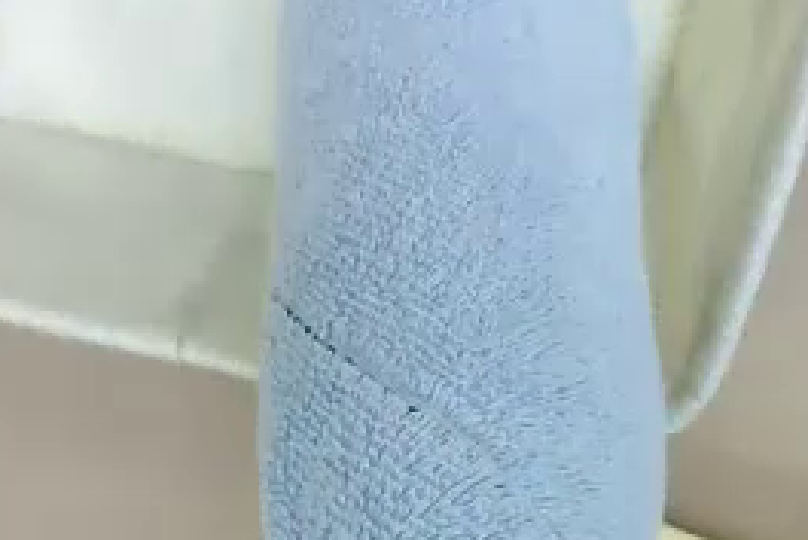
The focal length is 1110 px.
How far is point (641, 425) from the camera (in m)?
0.14
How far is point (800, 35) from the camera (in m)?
0.24
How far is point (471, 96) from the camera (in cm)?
15.8
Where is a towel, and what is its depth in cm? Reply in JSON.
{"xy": [449, 443], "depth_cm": 13.1}
